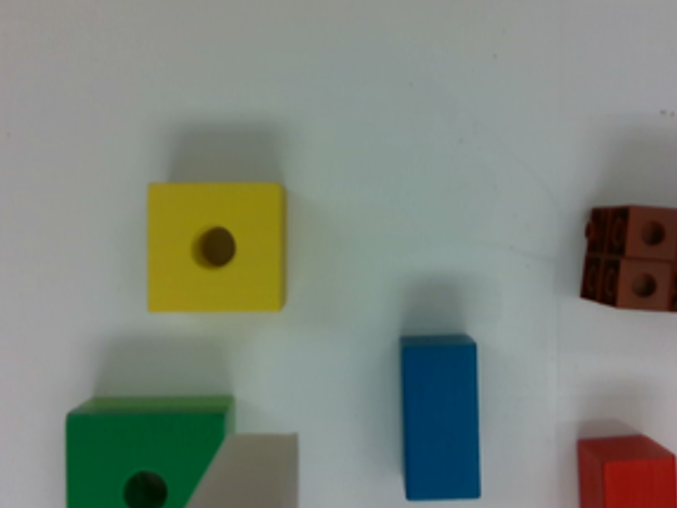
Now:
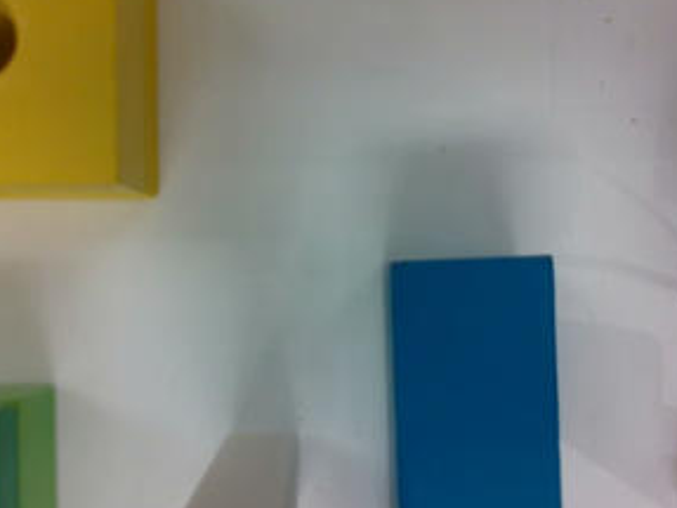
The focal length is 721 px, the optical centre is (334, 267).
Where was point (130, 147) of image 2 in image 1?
[281, 290]
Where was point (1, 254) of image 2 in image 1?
[208, 332]
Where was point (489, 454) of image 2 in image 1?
[446, 433]
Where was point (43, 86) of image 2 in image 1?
[247, 269]
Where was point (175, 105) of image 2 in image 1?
[294, 258]
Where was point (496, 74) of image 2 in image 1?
[455, 242]
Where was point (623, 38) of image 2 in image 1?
[520, 224]
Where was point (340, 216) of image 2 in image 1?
[376, 313]
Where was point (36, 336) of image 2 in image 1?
[225, 373]
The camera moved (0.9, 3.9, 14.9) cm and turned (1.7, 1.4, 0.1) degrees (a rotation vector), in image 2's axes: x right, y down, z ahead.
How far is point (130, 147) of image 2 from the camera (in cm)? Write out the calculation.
Same point in image 1: (281, 290)
Lens distortion: small
Corrected for the turn = (281, 290) rotated by (-1.7, -1.4, -0.1) degrees = (263, 312)
Shift in y = 312 - 147 = 165 px
Pixels from centre = 312 - 267 = 45 px
Depth = (focal length × move down - pixels from centre × move ahead) / shift = (721 × 3.9 - 45 × 14.9) / 165 = (2811.9 - 670.5) / 165 = 2141.4 / 165 = 13.0 cm
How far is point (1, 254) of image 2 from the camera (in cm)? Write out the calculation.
Same point in image 1: (208, 332)
Lens distortion: small
Corrected for the turn = (208, 332) rotated by (-1.7, -1.4, -0.1) degrees = (189, 354)
Shift in x = 189 - 1 = 188 px
Pixels from centre = 189 - 334 = -145 px
Depth = (focal length × move right - pixels from centre × move ahead) / shift = (721 × 0.9 - (-145) × 14.9) / 188 = (648.9 - (-2160.5)) / 188 = 2809.4 / 188 = 14.9 cm
